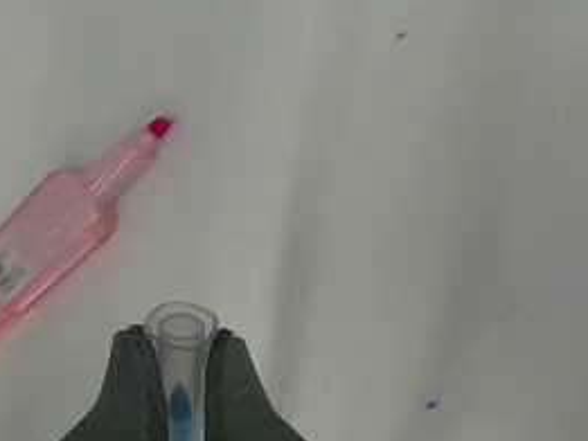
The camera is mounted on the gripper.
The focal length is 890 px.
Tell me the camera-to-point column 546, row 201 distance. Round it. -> Point column 546, row 201 sits about 23 centimetres away.
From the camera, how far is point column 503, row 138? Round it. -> Around 23 centimetres.
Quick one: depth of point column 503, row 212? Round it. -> Roughly 23 centimetres from the viewpoint.
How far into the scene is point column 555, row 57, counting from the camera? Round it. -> About 23 centimetres.
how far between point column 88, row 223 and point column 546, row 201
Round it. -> About 13 centimetres apart.
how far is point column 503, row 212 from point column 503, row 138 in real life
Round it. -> approx 2 centimetres
